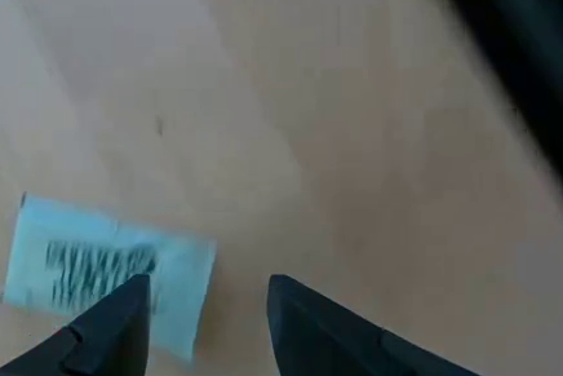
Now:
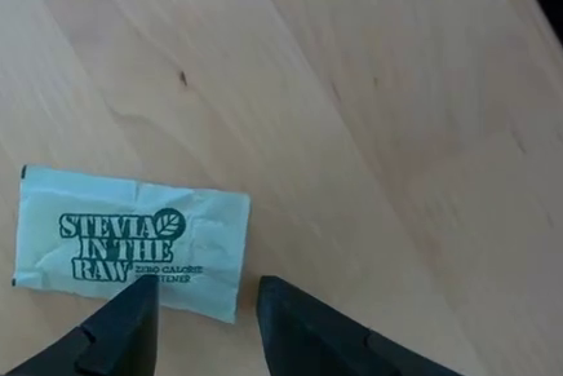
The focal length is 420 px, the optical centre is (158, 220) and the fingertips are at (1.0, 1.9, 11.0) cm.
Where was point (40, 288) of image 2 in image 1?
[24, 306]
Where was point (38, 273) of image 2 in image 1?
[23, 291]
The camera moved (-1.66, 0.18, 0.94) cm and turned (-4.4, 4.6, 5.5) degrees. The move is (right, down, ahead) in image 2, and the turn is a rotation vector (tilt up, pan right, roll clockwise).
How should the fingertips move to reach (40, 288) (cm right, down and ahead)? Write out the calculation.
Match in image 1: (24, 306)
Lens distortion: small
With the camera's turn undone = (24, 306) rotated by (4.4, -4.6, -5.5) degrees = (-4, 289)
Parallax in x = -4 − 40 = -44 px
Pixels from centre = -4 − 158 = -162 px
Depth = (focal length × move right − pixels from centre × move ahead) ÷ parallax = (420 × (-1.66) − (-162) × 0.94) ÷ (-44) = (-697.2 − (-152.28)) ÷ (-44) = -544.92 ÷ (-44) = 12.4 cm
Right of the camera = (x − centre x) × depth ÷ focal length = (40 − 158) × 12.4 ÷ 420 = -3.5 cm
Down from the camera = (y − centre y) × depth ÷ focal length = (288 − 220) × 12.4 ÷ 420 = 2.0 cm
Offset = (right, down, depth) − fingertips = (-3.5, 2.0, 12.4) − (1.0, 1.9, 11.0) = (-4.5, 0.1, 1.4) cm
Would closing now pinch that exact spot? maybe
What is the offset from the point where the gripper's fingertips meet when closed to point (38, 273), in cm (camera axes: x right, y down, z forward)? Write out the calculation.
Match in image 1: (23, 291)
Lens distortion: small
With the camera's turn undone = (23, 291) rotated by (4.4, -4.6, -5.5) degrees = (-7, 274)
Parallax in x = -7 − 38 = -45 px
Pixels from centre = -7 − 158 = -165 px
Depth = (focal length × move right − pixels from centre × move ahead) ÷ parallax = (420 × (-1.66) − (-165) × 0.94) ÷ (-45) = (-697.2 − (-155.1)) ÷ (-45) = -542.1 ÷ (-45) = 12.0 cm
Right of the camera = (x − centre x) × depth ÷ focal length = (38 − 158) × 12.0 ÷ 420 = -3.4 cm
Down from the camera = (y − centre y) × depth ÷ focal length = (273 − 220) × 12.0 ÷ 420 = 1.5 cm
Offset = (right, down, depth) − fingertips = (-3.4, 1.5, 12.0) − (1.0, 1.9, 11.0) = (-4.4, -0.4, 1.0) cm
Would closing now pinch that exact spot? maybe
